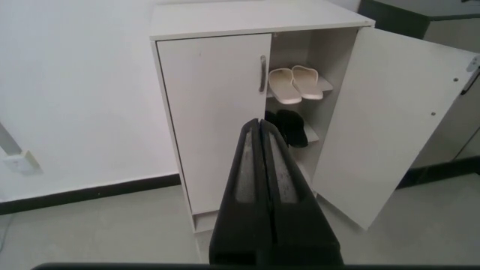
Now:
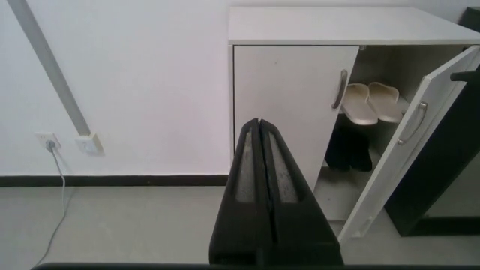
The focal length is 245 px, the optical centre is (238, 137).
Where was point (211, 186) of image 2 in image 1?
[165, 187]
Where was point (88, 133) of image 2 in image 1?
[19, 151]
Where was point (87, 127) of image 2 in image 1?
[16, 144]
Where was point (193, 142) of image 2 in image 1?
[139, 145]
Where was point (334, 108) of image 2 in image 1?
[261, 91]
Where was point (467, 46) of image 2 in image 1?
[359, 27]
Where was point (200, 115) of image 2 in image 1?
[142, 116]
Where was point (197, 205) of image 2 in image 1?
[154, 208]
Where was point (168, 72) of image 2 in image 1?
[100, 76]
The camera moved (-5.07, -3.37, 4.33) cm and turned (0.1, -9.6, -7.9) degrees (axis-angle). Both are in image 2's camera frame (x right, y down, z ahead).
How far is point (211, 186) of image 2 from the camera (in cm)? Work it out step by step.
In image 1: (165, 187)
Lens distortion: small
Corrected for the turn = (165, 187) rotated by (-0.1, 9.6, 7.9) degrees = (202, 178)
Parallax in x = 202 - 211 = -9 px, too small to triangulate
Depth by eye ≈ 128.7 cm
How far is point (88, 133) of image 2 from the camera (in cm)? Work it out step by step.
In image 1: (19, 151)
Lens distortion: small
Corrected for the turn = (19, 151) rotated by (-0.1, 9.6, 7.9) degrees = (84, 126)
Parallax in y = 126 - 133 = -7 px, too small to triangulate
Depth by eye ≈ 105.6 cm
